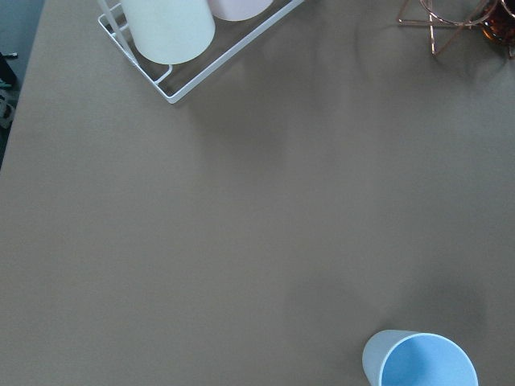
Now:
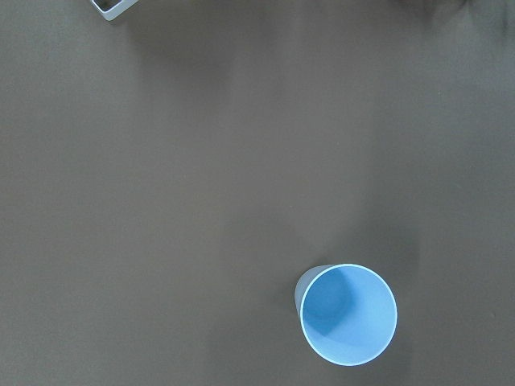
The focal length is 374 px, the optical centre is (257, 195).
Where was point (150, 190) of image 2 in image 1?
[215, 259]
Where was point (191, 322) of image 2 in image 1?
out of view
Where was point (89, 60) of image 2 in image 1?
[155, 140]
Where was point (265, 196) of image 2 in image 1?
[326, 261]
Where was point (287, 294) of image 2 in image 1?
[355, 361]
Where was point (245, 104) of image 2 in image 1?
[301, 173]
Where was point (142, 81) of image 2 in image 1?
[203, 157]
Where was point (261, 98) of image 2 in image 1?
[316, 166]
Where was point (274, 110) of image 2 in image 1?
[329, 176]
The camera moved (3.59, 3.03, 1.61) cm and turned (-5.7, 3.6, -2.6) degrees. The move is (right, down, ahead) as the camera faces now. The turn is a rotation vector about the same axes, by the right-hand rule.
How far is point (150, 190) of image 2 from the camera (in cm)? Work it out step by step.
Same point in image 1: (215, 259)
Lens distortion: small
Without the rotation = (215, 259) rotated by (5.7, -3.6, 2.6) degrees = (190, 219)
Shift in x = 190 − 150 = 40 px
Pixels from centre = 190 − 257 = -67 px
Depth = (focal length × move right − pixels from centre × move ahead) / shift = (374 × 3.59 − (-67) × 1.61) / 40 = (1342.66 − (-107.87)) / 40 = 1450.53 / 40 = 36.3 cm
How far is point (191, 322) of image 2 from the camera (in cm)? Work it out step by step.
Same point in image 1: out of view, so can't triangulate
Depth ≈ 35.9 cm
